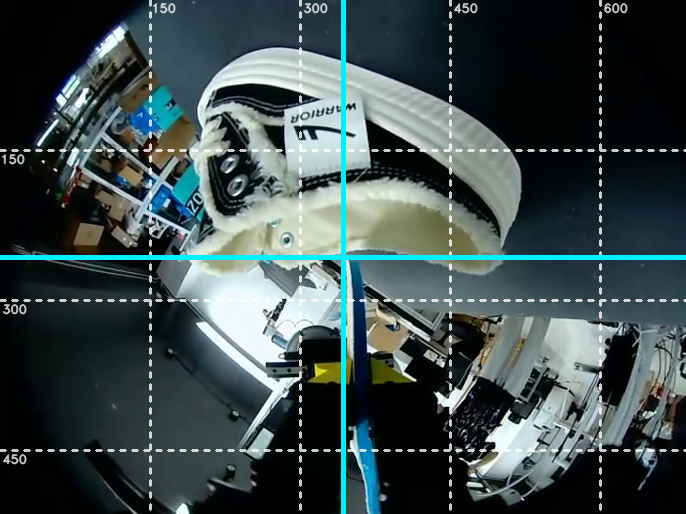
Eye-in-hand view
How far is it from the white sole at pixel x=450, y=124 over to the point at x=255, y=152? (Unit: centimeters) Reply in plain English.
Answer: My estimate is 8.8 cm.
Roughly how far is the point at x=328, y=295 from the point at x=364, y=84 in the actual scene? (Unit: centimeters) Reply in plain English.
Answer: Roughly 325.3 cm in a straight line.
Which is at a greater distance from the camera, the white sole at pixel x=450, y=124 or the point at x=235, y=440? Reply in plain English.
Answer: The farther one is the point at x=235, y=440.
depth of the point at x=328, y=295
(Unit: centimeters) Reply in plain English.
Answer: That's 327.8 cm.
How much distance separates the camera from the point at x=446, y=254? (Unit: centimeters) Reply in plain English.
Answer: About 12.1 cm.
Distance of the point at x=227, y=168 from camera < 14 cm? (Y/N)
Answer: Y
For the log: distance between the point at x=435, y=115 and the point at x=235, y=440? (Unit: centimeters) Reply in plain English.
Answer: About 409.0 cm, straight-line.
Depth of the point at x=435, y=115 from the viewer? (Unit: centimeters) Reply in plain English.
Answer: Looks like 7.5 cm.
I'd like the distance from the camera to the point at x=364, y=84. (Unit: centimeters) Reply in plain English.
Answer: That's 8.0 cm.
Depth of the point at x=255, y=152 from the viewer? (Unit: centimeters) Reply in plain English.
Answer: I'd say 8.6 cm.
